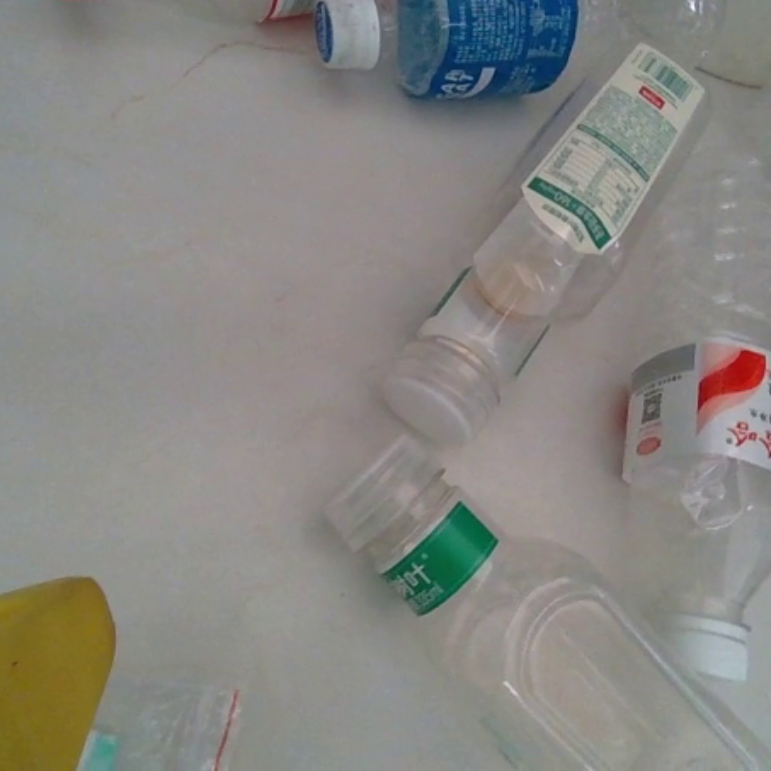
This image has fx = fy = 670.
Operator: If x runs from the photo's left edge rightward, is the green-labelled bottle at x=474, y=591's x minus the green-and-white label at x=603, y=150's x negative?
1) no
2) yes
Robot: 2
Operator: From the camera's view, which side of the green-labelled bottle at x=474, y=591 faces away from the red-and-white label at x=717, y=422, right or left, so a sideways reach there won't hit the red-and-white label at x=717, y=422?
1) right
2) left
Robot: 2
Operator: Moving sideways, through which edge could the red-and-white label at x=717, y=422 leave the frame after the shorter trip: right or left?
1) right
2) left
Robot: 1
